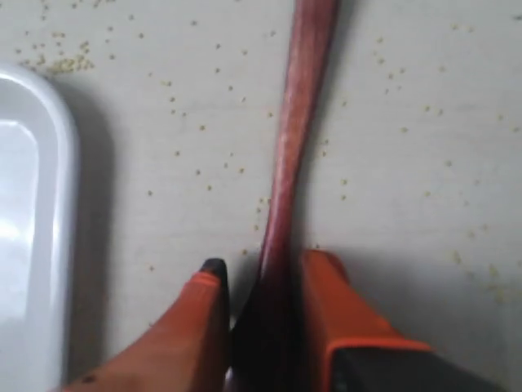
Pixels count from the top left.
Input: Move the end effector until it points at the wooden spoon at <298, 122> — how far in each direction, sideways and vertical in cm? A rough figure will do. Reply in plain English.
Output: Correction is 1 cm to the right and 5 cm up.
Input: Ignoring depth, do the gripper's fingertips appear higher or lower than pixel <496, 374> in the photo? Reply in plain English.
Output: In the photo, the gripper's fingertips appear higher than pixel <496, 374>.
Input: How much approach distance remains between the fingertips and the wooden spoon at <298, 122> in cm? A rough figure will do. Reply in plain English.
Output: The wooden spoon at <298, 122> is 2 cm ahead.
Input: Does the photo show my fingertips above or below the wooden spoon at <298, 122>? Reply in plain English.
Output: The fingertips appear below the wooden spoon at <298, 122> in the photo.
